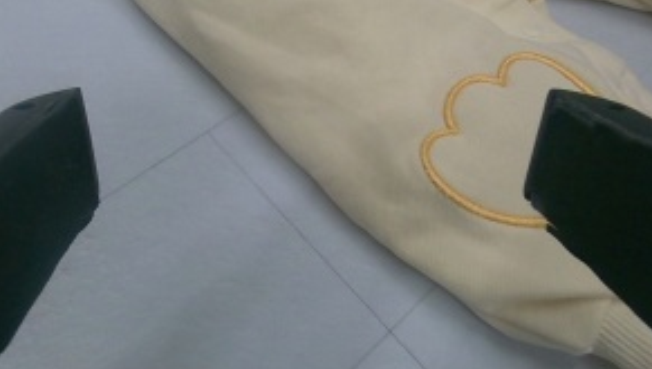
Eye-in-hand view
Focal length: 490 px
> Would you say the trousers @ x=341, y=23 lies more than 40 centimeters from where the camera is?
no
> Ranking the spot at pixel x=570, y=309 and the spot at pixel x=388, y=57 by distance from the camera, which comes out farther?
the spot at pixel x=388, y=57
> What is the depth value of the outlined heart @ x=476, y=146?
16.0 centimeters
> Ranking the spot at pixel x=343, y=130 and the spot at pixel x=637, y=305 by distance from the camera, which comes out farther?
the spot at pixel x=343, y=130
> depth from camera for the spot at pixel x=196, y=318
14.6 centimeters
> Can you measure the outlined heart @ x=476, y=146 to the spot at pixel x=90, y=363?
13.3 centimeters
> Find the distance between the spot at pixel x=527, y=218 and the camera.
15.3 centimeters
> So how far away from us is the spot at pixel x=90, y=363 in this picture?
13.6 centimeters
